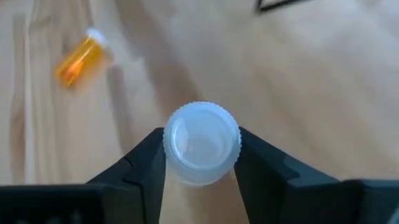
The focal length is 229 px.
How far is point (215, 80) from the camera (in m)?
0.232
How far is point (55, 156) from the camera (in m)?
0.206
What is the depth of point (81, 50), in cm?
24.4
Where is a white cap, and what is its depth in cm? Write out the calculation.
Position in the image: (201, 142)
Edge pixels: (177, 109), (225, 173)
Span in the image = sqrt((225 - 177)^2 + (173 - 109)^2) = 80 px
True span ≈ 3.1 cm
Depth = focal length * true span / span in the image = 229 * 3.1 / 80 = 8.9 cm
